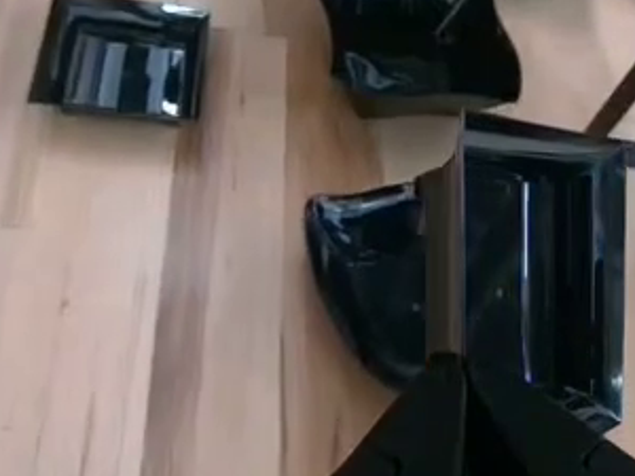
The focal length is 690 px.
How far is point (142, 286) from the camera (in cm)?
24.5
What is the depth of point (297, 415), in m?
0.238
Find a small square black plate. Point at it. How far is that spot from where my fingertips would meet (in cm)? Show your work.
Where the fingertips would meet: pixel (469, 376), depth ≈ 10.9 cm
Small square black plate: pixel (125, 47), depth ≈ 28.4 cm
Forward = object depth - fingertip depth = 28.4 - 10.9 = 17.5 cm
Right of the fingertips ≈ -12.6 cm
Down from the fingertips ≈ -10.7 cm
Distance = √(forward² + right² + down²) = √(17.5² + (-12.6)² + (-10.7)²) = 24.1 cm
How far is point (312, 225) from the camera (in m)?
0.247
